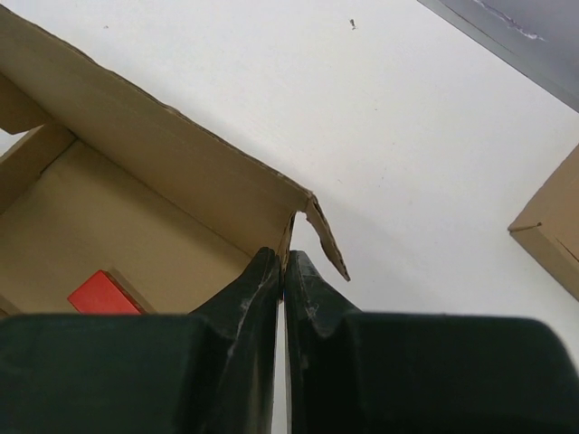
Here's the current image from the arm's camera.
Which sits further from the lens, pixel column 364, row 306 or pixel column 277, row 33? That's pixel column 277, row 33.
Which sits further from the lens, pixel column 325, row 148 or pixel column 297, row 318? That's pixel column 325, row 148.
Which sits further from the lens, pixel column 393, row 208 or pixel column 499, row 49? That's pixel column 499, row 49.
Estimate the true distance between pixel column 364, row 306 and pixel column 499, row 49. Estimated: 30 cm.
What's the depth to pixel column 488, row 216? Approximately 31 cm.
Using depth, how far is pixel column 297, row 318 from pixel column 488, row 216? I get 29 cm.
